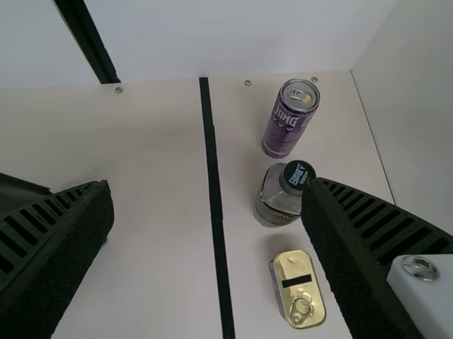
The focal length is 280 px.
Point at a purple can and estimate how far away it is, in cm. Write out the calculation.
Pixel: (296, 105)
Edge pixels: (272, 110), (306, 127)
Size in the image = sqrt((306 - 272)^2 + (127 - 110)^2) = 38 px
Actual size: about 5.4 cm
Depth = focal length * actual size / size in the image = 280 * 5.4 / 38 = 39.8 cm
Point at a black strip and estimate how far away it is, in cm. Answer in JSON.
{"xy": [74, 12], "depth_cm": 40.4}
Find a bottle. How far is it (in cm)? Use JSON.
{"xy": [279, 197], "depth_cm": 33.9}
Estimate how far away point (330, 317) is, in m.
0.409
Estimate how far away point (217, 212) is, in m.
0.461
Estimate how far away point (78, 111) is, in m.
0.520
